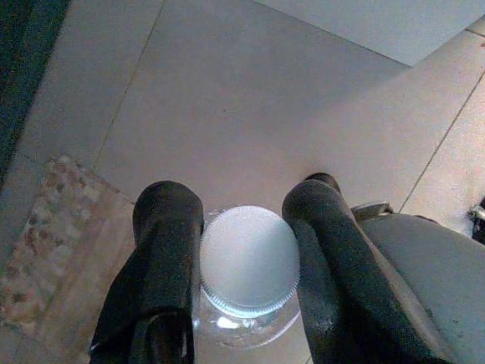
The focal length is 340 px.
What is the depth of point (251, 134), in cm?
65.7
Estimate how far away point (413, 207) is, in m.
0.619
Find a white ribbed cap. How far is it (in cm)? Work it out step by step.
Position in the image: (248, 250)
Endpoints: (250, 206), (250, 317)
Size in pixels = 317 - 206 = 111 px
Real size ~ 2.9 cm
Depth = focal length * real size / size in pixels = 340 * 2.9 / 111 = 8.9 cm
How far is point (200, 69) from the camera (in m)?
0.666
